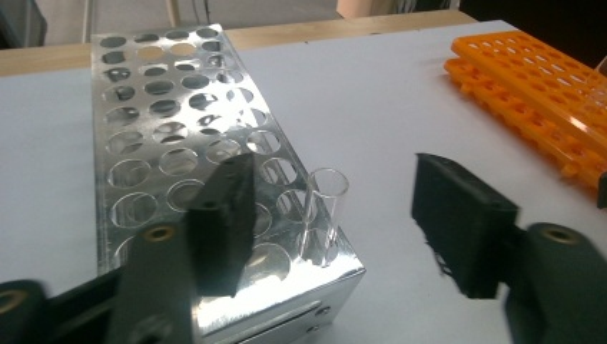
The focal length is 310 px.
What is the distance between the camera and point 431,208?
0.304 feet

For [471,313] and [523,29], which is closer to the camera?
[471,313]

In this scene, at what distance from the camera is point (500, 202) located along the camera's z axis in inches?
2.78

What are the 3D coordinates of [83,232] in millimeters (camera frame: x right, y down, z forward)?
(-149, 41, 209)

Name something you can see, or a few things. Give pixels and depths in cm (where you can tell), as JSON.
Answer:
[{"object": "metal rack", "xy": [178, 144], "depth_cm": 17.1}, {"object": "clear glass tube", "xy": [324, 215]}]

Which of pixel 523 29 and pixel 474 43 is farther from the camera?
pixel 523 29

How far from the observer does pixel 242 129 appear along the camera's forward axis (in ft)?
0.604

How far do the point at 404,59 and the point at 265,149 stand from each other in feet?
1.055

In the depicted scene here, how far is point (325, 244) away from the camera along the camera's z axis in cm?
13.7

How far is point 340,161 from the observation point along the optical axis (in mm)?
279

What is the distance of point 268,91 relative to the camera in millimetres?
337

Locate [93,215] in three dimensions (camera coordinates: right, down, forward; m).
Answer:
(-0.148, 0.031, 0.218)

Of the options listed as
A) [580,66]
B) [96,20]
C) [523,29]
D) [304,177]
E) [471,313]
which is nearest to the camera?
[304,177]

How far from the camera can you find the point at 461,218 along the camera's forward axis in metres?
0.078

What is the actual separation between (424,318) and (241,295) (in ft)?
0.435

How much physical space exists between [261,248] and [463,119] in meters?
0.299

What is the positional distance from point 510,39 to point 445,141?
19.6 centimetres

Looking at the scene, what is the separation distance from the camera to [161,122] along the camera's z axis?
18.1cm
